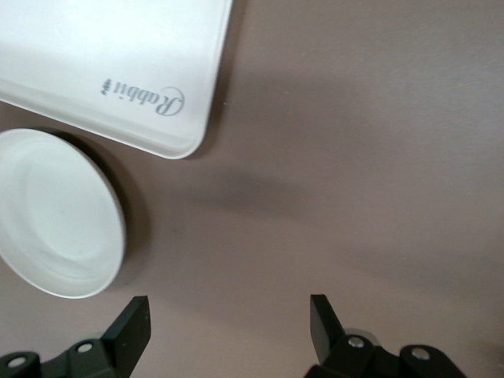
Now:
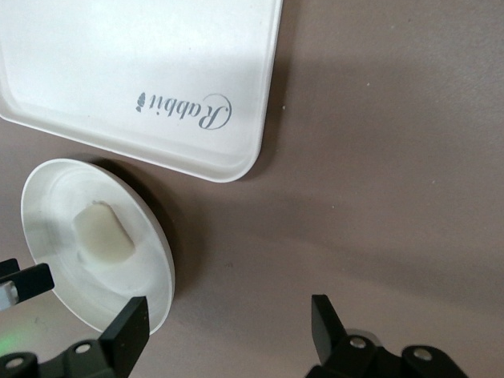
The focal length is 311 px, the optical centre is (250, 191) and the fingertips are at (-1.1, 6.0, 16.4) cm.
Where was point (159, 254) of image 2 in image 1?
[113, 222]
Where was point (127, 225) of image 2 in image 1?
[82, 194]
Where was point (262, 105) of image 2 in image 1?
[209, 100]
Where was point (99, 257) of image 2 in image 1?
[51, 223]
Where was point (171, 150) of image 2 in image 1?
[129, 129]
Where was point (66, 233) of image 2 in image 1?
[20, 199]
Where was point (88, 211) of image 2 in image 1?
[45, 179]
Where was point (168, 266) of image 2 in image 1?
[121, 234]
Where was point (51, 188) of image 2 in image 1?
[9, 156]
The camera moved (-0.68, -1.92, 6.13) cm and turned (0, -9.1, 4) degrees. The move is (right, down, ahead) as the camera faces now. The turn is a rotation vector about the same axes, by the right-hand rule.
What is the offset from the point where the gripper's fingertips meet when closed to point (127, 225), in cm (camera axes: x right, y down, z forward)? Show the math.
In image 1: (82, 194)
Lens distortion: small
Without the rotation = (82, 194) rotated by (0, 9.1, -4) degrees = (142, 203)
Disparity in y = 203 − 225 = -22 px
Pixels from centre = 203 − 191 = 12 px
Depth = (focal length × move down − pixels from centre × move ahead) / disparity = (311 × (-1.92) − 12 × 6.13) / (-22) = (-597.12 − 73.56) / (-22) = -670.68 / (-22) = 30.5 cm
Right of the camera = (x − centre x) × depth / focal length = (127 − 250) × 30.5 / 311 = -12.1 cm
Down from the camera = (y − centre y) × depth / focal length = (225 − 191) × 30.5 / 311 = 3.3 cm
Offset = (right, down, depth) − fingertips = (-12.1, 3.3, 30.5) − (-1.1, 6.0, 16.4) = (-11.0, -2.7, 14.1) cm
Between the fingers? no
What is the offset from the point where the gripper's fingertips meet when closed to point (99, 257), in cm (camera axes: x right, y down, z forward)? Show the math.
In image 1: (51, 223)
Lens distortion: small
Without the rotation = (51, 223) rotated by (0, 9.1, -4) degrees = (117, 231)
Disparity in y = 231 − 257 = -26 px
Pixels from centre = 231 − 191 = 40 px
Depth = (focal length × move down − pixels from centre × move ahead) / disparity = (311 × (-1.92) − 40 × 6.13) / (-26) = (-597.12 − 245.2) / (-26) = -842.32 / (-26) = 32.4 cm
Right of the camera = (x − centre x) × depth / focal length = (99 − 250) × 32.4 / 311 = -15.7 cm
Down from the camera = (y − centre y) × depth / focal length = (257 − 191) × 32.4 / 311 = 6.9 cm
Offset = (right, down, depth) − fingertips = (-15.7, 6.9, 32.4) − (-1.1, 6.0, 16.4) = (-14.6, 0.9, 16.0) cm
Between the fingers? no
